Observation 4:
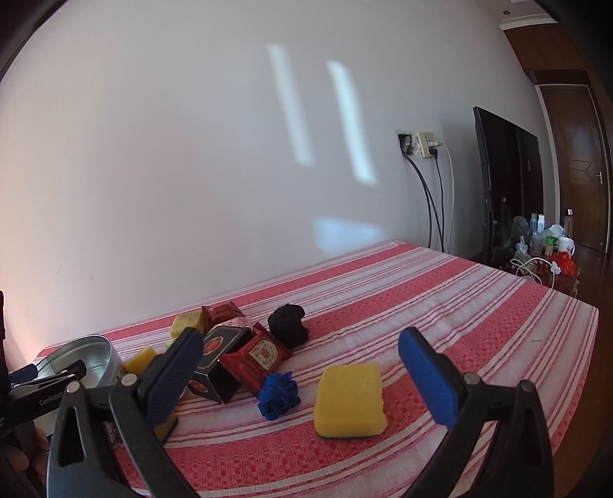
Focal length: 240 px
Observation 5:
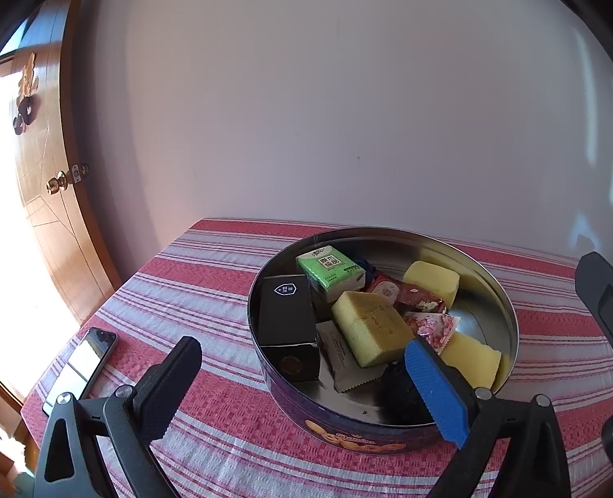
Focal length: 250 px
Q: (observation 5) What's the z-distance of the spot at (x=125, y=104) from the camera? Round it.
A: 46 centimetres.
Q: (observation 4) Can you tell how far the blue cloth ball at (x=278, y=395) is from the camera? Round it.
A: 20 centimetres.
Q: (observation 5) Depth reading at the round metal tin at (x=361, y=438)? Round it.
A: 12 centimetres.
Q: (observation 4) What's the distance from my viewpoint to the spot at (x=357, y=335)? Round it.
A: 30 centimetres.
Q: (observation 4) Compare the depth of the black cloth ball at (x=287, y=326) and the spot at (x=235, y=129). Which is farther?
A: The spot at (x=235, y=129).
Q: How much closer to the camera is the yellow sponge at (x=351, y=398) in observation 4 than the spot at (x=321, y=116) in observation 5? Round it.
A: 24 centimetres.
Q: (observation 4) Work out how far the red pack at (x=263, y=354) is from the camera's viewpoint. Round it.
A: 25 centimetres.
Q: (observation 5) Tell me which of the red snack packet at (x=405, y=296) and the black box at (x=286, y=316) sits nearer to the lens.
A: The black box.
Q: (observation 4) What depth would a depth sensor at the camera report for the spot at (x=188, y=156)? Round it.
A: 44 centimetres.
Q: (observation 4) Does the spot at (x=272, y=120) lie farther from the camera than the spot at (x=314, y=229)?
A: No.
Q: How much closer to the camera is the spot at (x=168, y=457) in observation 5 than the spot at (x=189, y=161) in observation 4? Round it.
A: 31 centimetres.
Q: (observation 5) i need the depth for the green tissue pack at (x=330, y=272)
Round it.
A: 26 centimetres.
